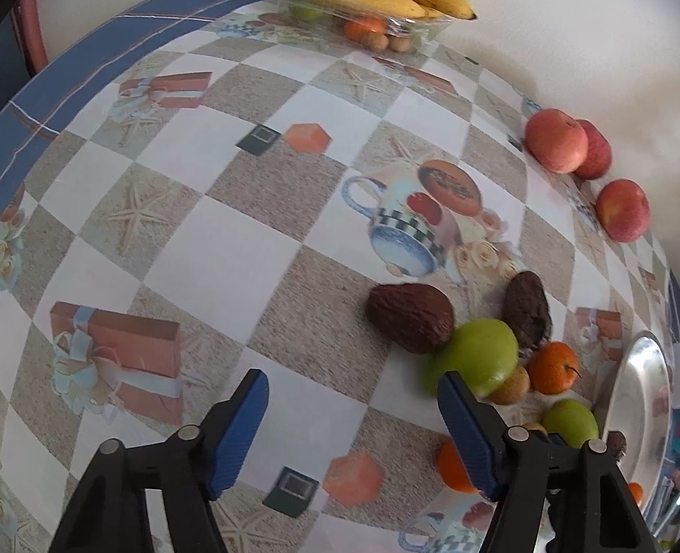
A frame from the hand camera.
The surface at (275, 360) from the green apple at (476, 357), distance?
a: 14 centimeters b: 21 centimeters c: 10 centimeters d: 7 centimeters
=> c
The surface at (241, 151) from the patterned tablecloth at (177, 224), distance?
a: 12 centimeters b: 6 centimeters
=> b
The surface at (469, 182) from the surface at (539, 183), distance?
a: 18 centimeters b: 34 centimeters c: 10 centimeters d: 64 centimeters
=> c
